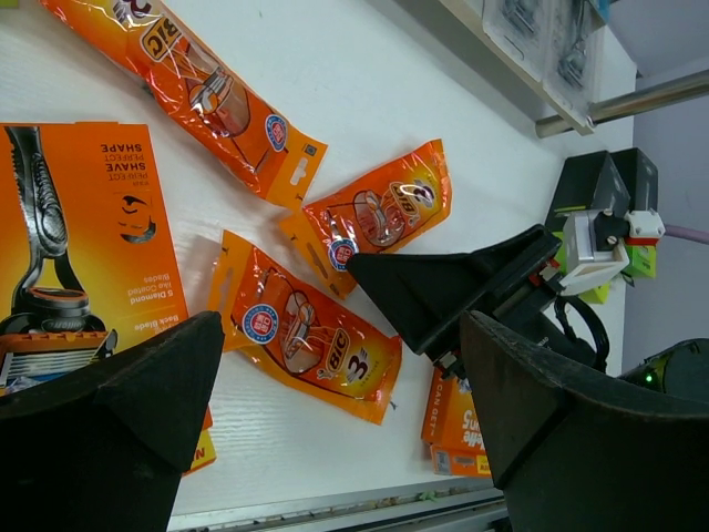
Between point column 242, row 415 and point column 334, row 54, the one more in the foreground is point column 242, row 415.
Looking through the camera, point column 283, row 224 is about 11.7 inches away.
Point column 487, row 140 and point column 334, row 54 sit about 8.5 inches from each other.
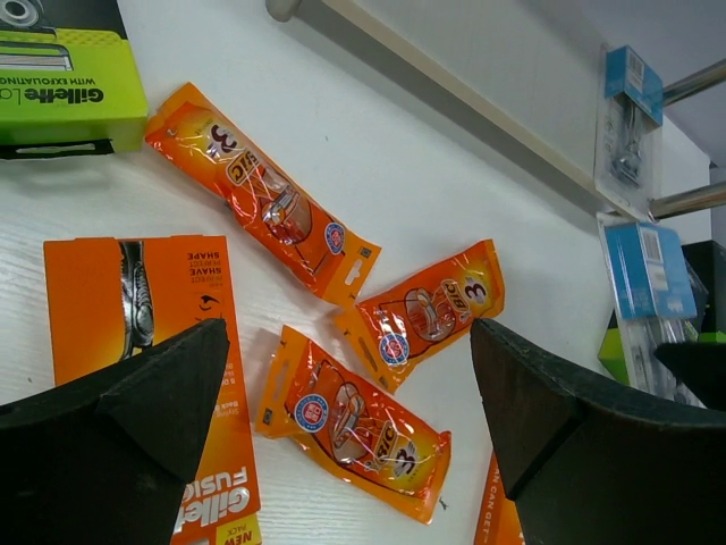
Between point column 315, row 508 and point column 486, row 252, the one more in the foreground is point column 315, row 508.
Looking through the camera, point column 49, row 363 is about 9.8 inches away.
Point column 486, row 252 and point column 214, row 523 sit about 12.2 inches from each other.
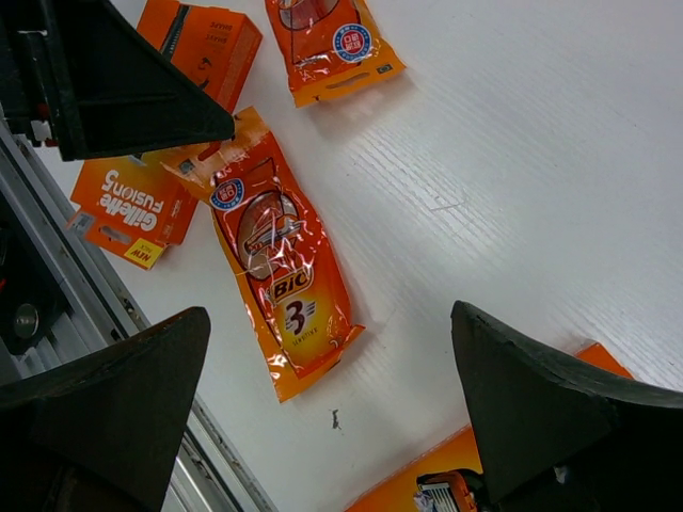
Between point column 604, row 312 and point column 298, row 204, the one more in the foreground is point column 604, row 312.
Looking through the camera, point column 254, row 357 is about 11.3 inches away.
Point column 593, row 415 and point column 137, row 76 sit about 8.5 inches from each other.
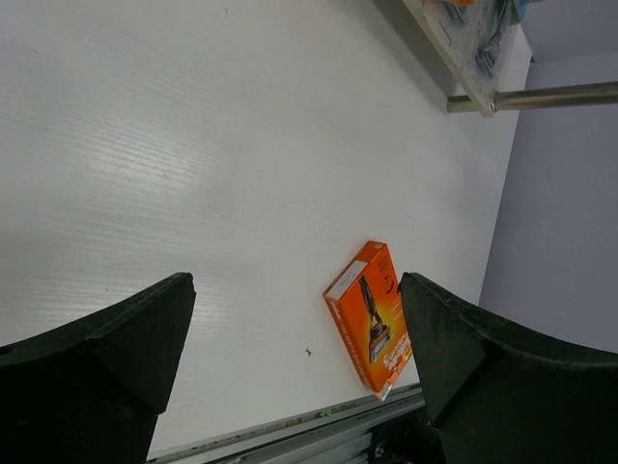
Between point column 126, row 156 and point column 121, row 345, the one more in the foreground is point column 121, row 345.
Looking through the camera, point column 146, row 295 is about 4.5 inches away.
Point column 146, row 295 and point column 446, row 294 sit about 3.6 inches from each other.
